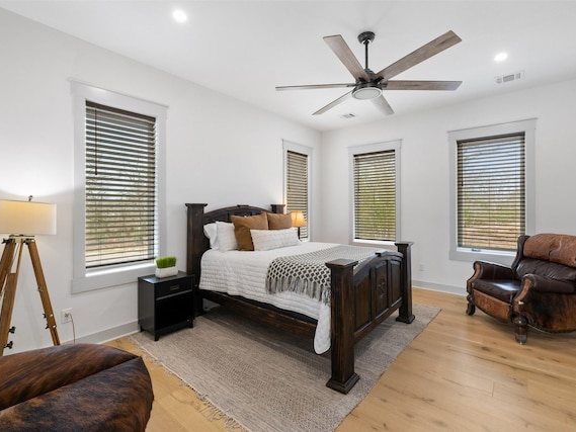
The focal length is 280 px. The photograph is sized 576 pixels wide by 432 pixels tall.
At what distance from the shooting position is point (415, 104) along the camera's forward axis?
14.1 ft

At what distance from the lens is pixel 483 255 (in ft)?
13.1

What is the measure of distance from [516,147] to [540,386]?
3.20m

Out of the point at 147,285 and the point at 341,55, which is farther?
the point at 147,285

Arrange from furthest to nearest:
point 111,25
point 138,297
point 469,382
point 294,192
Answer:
point 294,192 → point 138,297 → point 111,25 → point 469,382

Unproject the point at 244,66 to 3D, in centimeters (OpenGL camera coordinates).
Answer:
(-50, 173, -325)

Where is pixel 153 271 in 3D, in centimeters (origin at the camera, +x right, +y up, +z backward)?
(-157, -65, -333)

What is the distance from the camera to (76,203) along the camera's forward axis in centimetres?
277

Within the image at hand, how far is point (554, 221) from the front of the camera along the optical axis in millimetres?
3501

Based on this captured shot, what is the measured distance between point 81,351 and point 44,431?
1.54ft

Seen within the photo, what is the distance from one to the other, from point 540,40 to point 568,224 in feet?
7.45

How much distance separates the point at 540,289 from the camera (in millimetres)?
2596

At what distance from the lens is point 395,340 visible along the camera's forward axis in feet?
9.14

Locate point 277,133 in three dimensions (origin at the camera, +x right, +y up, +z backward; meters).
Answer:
(-0.17, 1.45, -4.88)

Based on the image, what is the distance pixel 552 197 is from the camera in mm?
3515

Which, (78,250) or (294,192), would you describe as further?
(294,192)

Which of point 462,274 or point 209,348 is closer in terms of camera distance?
point 209,348

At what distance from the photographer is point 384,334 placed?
9.58 feet

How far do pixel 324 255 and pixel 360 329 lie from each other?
0.84 meters

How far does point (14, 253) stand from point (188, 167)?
6.01 feet

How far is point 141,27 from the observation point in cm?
260

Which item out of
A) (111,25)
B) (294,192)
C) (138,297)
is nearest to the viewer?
(111,25)

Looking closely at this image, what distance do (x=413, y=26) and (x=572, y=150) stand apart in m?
2.79
